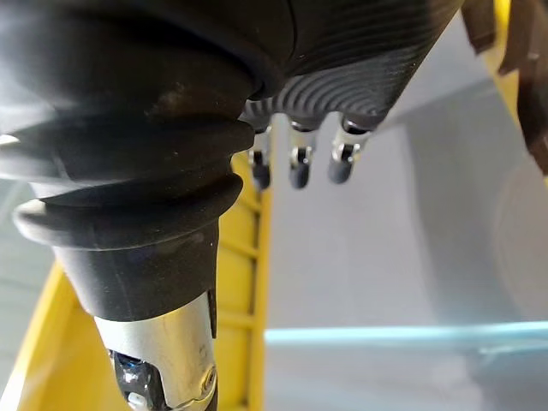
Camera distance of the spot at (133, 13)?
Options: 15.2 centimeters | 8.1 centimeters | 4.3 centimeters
4.3 centimeters
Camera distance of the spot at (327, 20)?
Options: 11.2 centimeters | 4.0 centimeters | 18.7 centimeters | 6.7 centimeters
6.7 centimeters
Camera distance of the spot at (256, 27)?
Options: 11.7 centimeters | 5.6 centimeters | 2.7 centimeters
5.6 centimeters
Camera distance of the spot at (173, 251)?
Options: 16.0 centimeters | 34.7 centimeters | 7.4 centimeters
7.4 centimeters
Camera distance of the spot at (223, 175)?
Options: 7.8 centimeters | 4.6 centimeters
7.8 centimeters
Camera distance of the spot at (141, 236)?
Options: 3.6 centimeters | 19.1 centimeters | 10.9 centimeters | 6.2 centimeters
6.2 centimeters
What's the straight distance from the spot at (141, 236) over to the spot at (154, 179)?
1.4 centimeters
